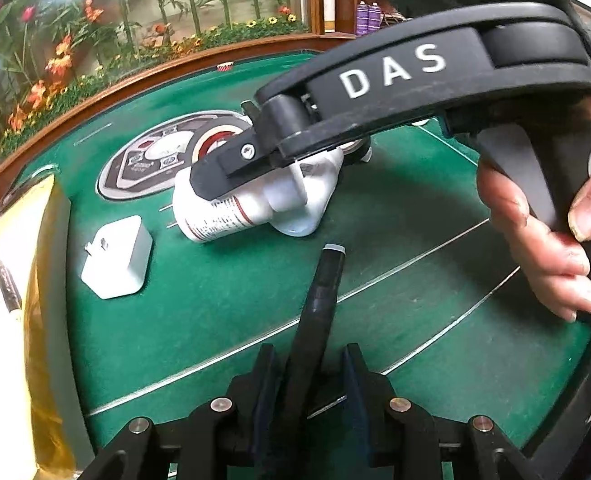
**hey which is further back, the surface at (148, 378) or the surface at (484, 263)**
the surface at (484, 263)

**Identify whichever of the surface at (357, 387) and the surface at (333, 207) lies farther from the camera.**
the surface at (333, 207)

**Find the depth of the surface at (499, 330). Use centimetres.**
approx. 12.0 centimeters

**Work out which of the surface at (436, 140) and the surface at (104, 248) is closer to the camera.**
the surface at (104, 248)

**How far is the surface at (499, 330) from the surface at (148, 378)? Use centimetres.**
approx. 19.3 centimeters

